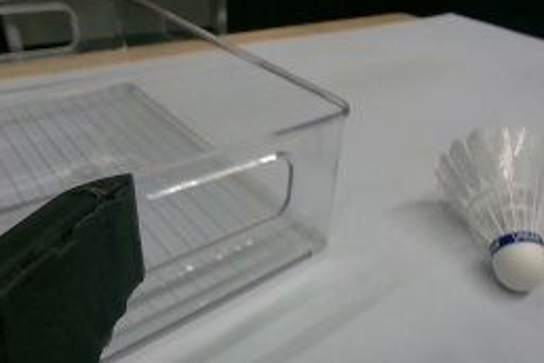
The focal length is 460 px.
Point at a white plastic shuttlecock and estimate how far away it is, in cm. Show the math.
Position in the image: (492, 172)
Edges: (491, 127), (494, 271)
Apparent size = √((494 - 491)² + (271 - 127)²) = 144 px
Actual size ≈ 7.7 cm
Depth = focal length · actual size / apparent size = 460 · 7.7 / 144 = 24.6 cm
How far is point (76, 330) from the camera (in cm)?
6.8
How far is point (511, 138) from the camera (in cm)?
24.5
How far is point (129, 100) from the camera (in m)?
0.361
